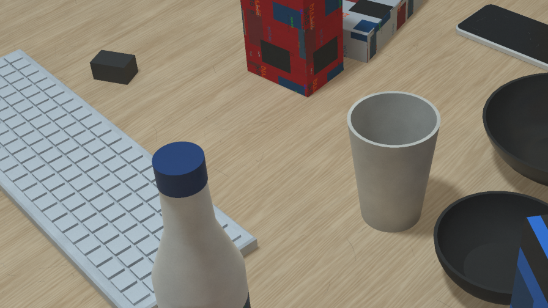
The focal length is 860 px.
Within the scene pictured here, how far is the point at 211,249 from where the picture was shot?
1.692 feet

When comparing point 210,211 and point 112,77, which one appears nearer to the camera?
point 210,211

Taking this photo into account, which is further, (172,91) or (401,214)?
(172,91)

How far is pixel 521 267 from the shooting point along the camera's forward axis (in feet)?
1.759

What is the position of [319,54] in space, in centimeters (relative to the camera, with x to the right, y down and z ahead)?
(4.8, -10.4, 90.0)

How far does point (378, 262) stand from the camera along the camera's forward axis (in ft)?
2.386

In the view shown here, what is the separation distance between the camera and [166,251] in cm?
51.9

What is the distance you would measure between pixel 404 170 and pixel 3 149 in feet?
1.334

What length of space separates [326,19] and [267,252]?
269 mm

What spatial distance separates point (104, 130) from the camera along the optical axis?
2.843 feet

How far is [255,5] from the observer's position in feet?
2.924

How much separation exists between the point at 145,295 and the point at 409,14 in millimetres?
507

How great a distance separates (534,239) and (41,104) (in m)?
0.575

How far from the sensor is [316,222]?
769 mm

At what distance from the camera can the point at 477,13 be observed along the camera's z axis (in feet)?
3.308

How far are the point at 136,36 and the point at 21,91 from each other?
0.547ft

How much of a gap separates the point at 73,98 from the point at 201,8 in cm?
23.8

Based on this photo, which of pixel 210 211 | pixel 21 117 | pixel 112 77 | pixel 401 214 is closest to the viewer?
pixel 210 211

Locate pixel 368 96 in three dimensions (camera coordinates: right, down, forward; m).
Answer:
(0.080, -0.049, 0.731)

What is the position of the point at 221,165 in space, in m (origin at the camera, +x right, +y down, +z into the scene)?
(-0.052, 0.012, 0.838)

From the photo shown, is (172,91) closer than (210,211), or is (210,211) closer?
(210,211)

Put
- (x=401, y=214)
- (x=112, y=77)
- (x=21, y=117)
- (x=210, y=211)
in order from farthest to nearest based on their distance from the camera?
1. (x=112, y=77)
2. (x=21, y=117)
3. (x=401, y=214)
4. (x=210, y=211)

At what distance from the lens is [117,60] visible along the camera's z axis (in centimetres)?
95.5
